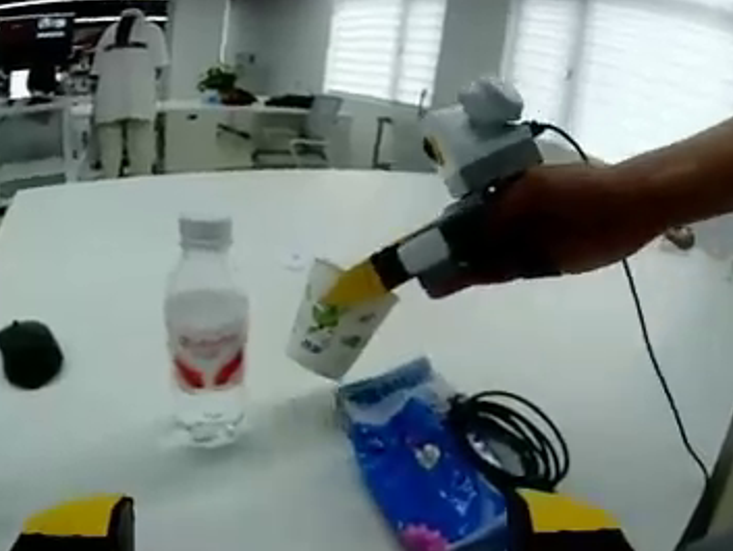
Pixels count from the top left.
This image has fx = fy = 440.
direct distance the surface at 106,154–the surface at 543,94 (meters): 3.0
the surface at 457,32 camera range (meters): 3.2
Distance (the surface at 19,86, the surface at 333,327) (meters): 3.3
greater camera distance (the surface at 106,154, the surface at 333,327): surface at 106,154
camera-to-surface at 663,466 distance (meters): 0.4
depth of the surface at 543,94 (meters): 2.8
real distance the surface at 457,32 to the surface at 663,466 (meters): 3.7
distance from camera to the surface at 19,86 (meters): 2.2
